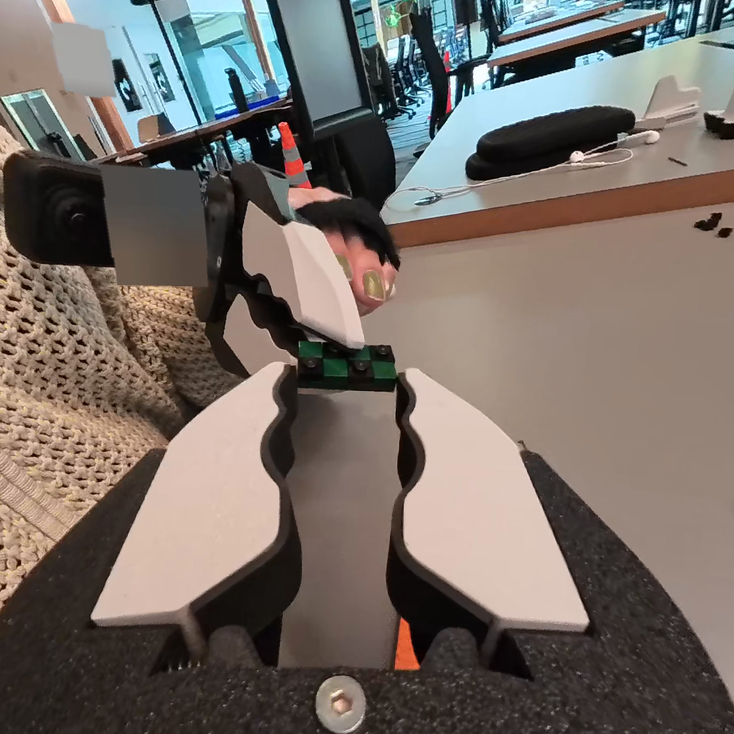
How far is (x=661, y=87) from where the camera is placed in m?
0.597

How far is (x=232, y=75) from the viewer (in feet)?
12.369

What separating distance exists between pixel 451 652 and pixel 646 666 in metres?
0.025

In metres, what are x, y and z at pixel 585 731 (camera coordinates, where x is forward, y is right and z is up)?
(0.045, 0.024, -0.040)

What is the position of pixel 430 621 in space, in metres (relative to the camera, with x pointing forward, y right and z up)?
(0.069, 0.010, -0.042)

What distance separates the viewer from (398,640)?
0.560ft

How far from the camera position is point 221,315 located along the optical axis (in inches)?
8.71

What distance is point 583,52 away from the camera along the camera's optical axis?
7.640 ft

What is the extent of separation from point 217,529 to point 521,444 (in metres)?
0.215

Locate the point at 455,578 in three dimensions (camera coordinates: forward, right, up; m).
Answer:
(0.065, 0.014, -0.033)

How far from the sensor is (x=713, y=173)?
448 mm

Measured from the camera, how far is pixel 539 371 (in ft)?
0.999

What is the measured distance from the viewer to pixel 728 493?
203 millimetres

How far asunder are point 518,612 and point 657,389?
255 millimetres

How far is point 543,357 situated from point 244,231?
22.3cm

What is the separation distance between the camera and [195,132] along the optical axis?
3406 millimetres
